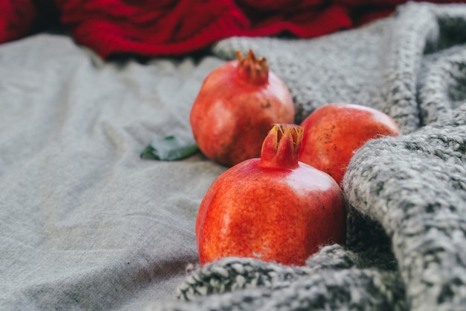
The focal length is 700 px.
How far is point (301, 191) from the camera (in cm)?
36.8
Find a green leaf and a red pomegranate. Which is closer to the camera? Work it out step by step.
Green leaf: at (169, 149), depth ≈ 58.9 cm
Red pomegranate: at (272, 206), depth ≈ 36.2 cm
Depths: 36.2 < 58.9
Answer: red pomegranate
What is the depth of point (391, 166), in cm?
34.3
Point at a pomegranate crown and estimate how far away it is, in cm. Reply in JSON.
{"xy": [282, 146], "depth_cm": 38.3}
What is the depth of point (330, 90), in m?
0.62
